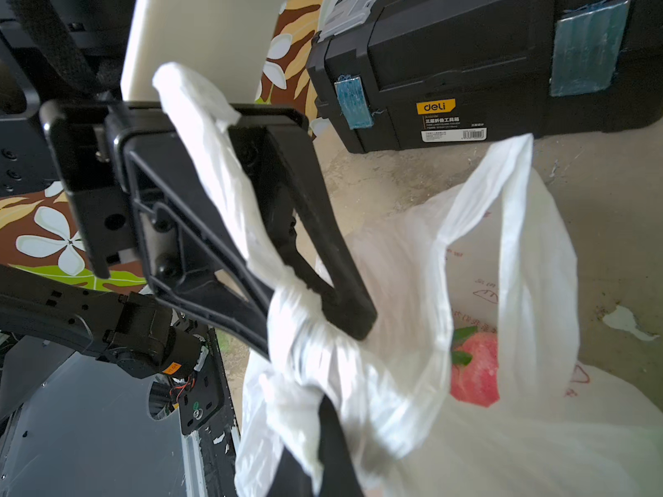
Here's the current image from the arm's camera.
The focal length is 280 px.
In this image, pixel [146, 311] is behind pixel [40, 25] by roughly 248 mm.
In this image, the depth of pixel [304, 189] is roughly 100 mm.
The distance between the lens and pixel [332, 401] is 78 mm.
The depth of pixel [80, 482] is 425 mm.
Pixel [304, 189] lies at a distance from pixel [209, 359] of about 417 mm.
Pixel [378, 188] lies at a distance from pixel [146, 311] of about 376 mm.
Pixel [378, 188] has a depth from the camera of 463 mm.
